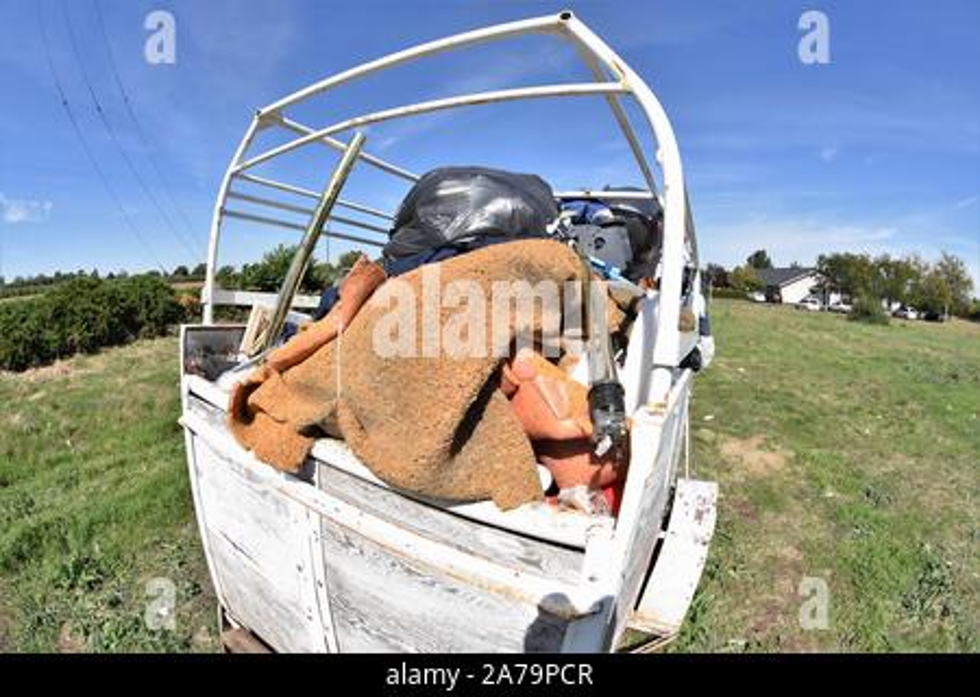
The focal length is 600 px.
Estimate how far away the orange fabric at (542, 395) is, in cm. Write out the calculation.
Edges: (533, 351), (533, 439)
Physical span ≈ 24.1 cm
Span in the image = 439 - 351 = 88 px
Distance from the camera = focal length · physical span / span in the image = 600 · 24.1 / 88 = 164.3 cm
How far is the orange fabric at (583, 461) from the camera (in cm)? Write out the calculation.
Edges: (537, 459), (627, 460)
Physical span ≈ 24.5 cm
Span in the image = √((627 - 537)² + (460 - 459)²) = 90 px
Distance from the camera = focal length · physical span / span in the image = 600 · 24.5 / 90 = 163.3 cm
